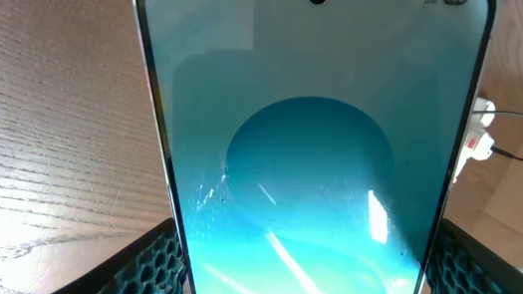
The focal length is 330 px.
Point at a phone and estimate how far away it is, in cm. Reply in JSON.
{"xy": [314, 57], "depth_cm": 6.0}
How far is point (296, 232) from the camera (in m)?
0.082
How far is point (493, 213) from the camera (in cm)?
91.4
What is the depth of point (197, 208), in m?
0.079
